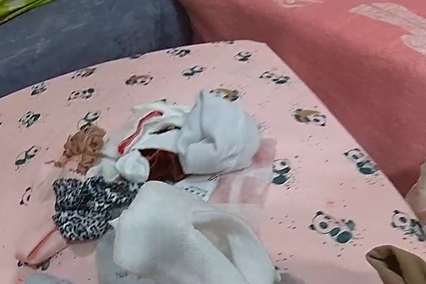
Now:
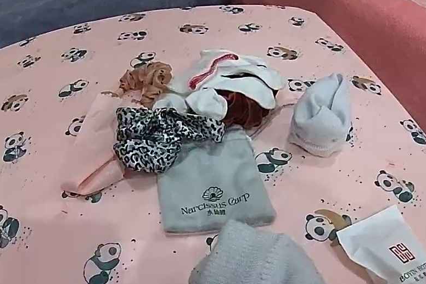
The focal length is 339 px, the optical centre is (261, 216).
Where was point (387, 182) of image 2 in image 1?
[323, 224]
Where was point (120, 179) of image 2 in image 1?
[64, 246]
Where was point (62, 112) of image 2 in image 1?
[18, 181]
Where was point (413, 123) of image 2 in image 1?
[359, 152]
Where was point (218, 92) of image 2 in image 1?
[143, 152]
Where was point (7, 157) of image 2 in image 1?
out of view
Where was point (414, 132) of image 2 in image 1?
[360, 161]
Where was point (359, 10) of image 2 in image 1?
[310, 33]
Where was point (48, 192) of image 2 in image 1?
[6, 261]
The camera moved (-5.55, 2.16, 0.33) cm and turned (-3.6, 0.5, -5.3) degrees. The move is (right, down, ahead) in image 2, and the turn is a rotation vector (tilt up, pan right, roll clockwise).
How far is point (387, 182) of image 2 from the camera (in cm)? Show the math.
In image 1: (323, 224)
Lens distortion: too large to triangulate
Depth by eye ≈ 26.0 cm
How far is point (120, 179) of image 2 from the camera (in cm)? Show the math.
In image 1: (64, 246)
Lens distortion: too large to triangulate
Depth by eye ≈ 22.9 cm
